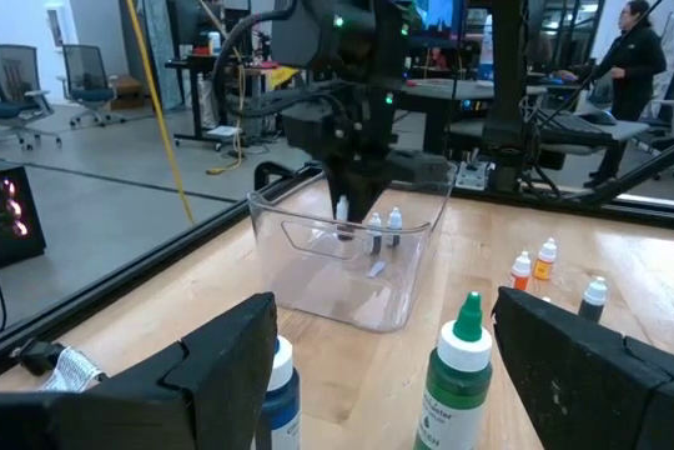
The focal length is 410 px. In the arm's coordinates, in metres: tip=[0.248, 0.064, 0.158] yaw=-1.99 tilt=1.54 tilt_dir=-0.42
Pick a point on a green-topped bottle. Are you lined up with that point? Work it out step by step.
Green-topped bottle: at (461, 368)
Going straight down, the gripper lands: below the image
Gap right in the image ≈ 0.055 m
Gap up in the image ≈ 0.074 m
Image right, in the arm's axes = (cos(yaw), sin(yaw)) = (cos(-1.99), sin(-1.99)) = (-0.407, -0.913)
Image up, in the arm's axes = (-sin(yaw), cos(yaw)) = (0.913, -0.407)
Move = gap right × image right + gap up × image up = 0.055 × (-0.407, -0.913) + 0.074 × (0.913, -0.407) = (0.045, -0.080) m
Target = tip + move = (0.248, 0.064) + (0.045, -0.080) = (0.293, -0.016) m
Length of the move = √(0.045² + (-0.080)²) = 0.092 m
Lined up (within 0.02 m)? 0.092 ≥ 0.02, so no
